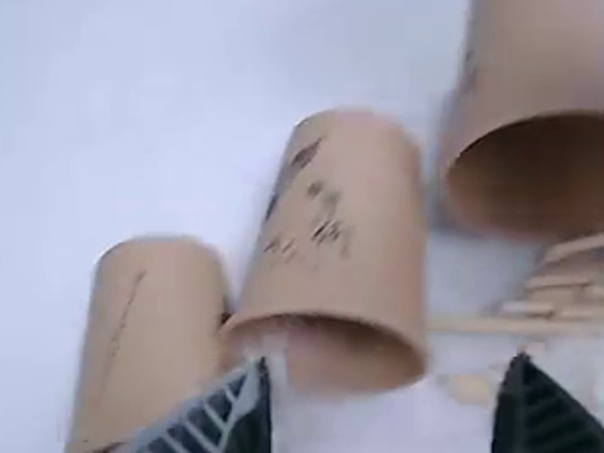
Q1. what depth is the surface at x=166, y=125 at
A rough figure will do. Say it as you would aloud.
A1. Forty-one centimetres

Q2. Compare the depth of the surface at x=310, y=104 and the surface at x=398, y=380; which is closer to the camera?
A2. The surface at x=398, y=380

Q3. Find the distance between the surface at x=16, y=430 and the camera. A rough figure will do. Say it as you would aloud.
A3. Thirty-seven centimetres

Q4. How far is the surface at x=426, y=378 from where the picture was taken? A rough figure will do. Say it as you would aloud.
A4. Thirty centimetres

